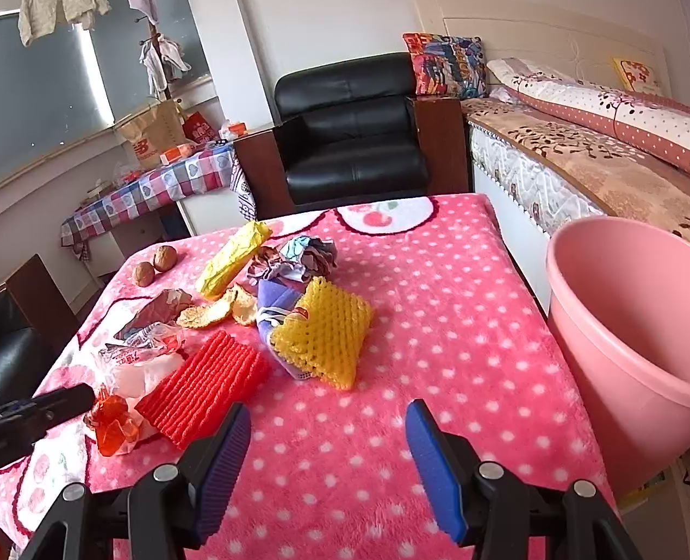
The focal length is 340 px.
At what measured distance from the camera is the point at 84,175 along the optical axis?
164.3cm

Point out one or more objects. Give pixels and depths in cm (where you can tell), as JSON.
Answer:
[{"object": "pink bin", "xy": [659, 346]}, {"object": "pink polka-dot blanket", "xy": [387, 346], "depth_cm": 22.8}, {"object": "bed", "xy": [605, 172]}]

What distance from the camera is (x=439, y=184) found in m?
1.271

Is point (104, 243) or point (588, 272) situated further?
point (104, 243)

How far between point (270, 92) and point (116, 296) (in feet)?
5.811

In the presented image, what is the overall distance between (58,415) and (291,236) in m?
0.320

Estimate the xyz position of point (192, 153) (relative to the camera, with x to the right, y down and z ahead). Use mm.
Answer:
(-734, -647, 1452)

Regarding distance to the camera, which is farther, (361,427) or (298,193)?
(298,193)

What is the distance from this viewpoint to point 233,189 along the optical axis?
1356 mm

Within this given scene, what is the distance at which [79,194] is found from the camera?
161.0 cm

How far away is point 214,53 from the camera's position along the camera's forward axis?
4.997 ft

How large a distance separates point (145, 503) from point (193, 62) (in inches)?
87.94

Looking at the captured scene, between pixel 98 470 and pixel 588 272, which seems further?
pixel 588 272

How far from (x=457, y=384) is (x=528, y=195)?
73.3 centimetres

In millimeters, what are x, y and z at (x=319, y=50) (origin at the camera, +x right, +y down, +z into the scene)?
(-125, -1320, 1582)

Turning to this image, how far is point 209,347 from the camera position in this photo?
23.6 cm

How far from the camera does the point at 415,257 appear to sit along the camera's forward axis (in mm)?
314

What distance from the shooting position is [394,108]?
148.9 cm
